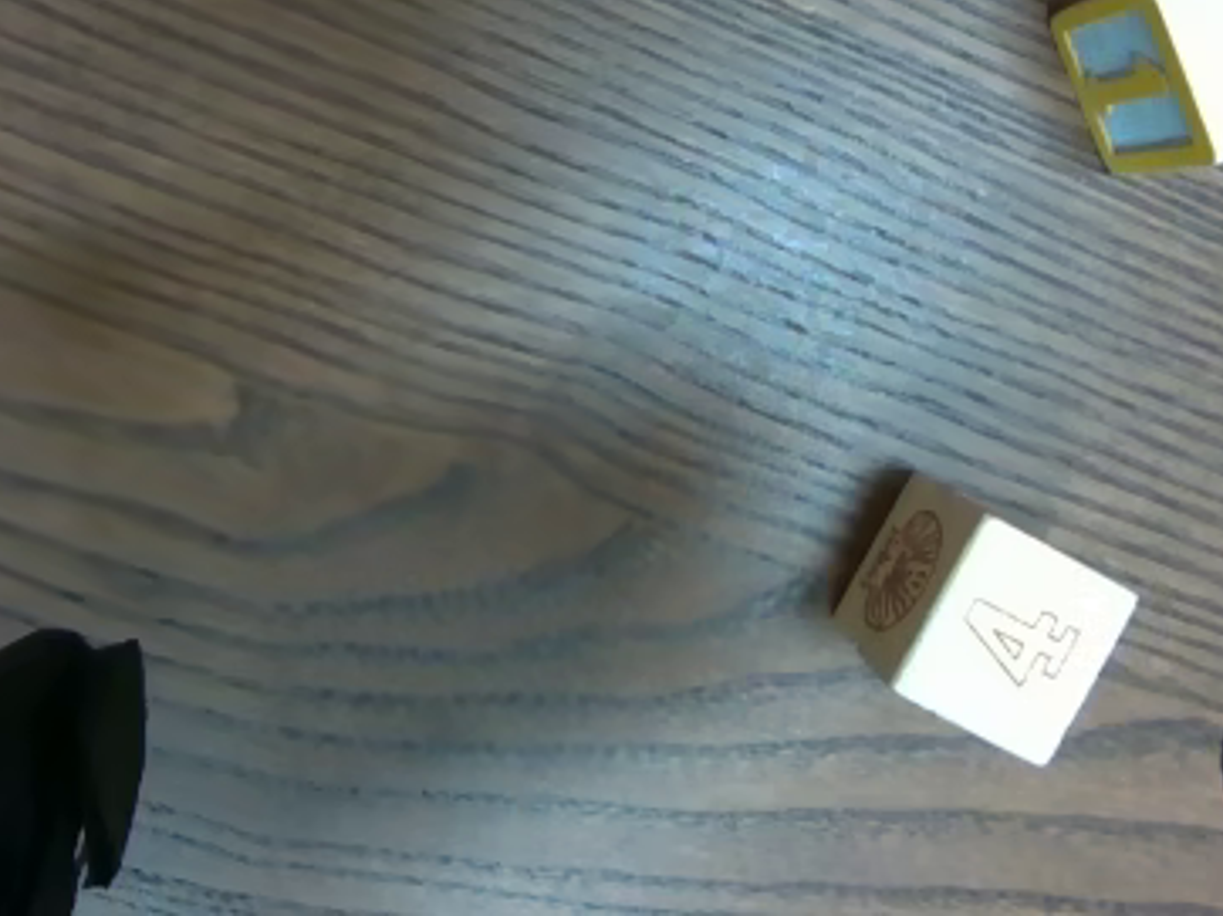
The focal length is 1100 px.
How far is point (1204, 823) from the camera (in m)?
0.204
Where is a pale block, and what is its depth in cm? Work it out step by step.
Position in the image: (981, 616)
Edge pixels: (867, 560), (1091, 685)
Size in pixels = √((1091 - 867)² + (685 - 560)²) = 257 px
True size ≈ 3.8 cm
Depth = focal length × true size / size in pixels = 1100 × 3.8 / 257 = 16.3 cm
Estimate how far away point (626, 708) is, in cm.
18.7
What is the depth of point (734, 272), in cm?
18.4
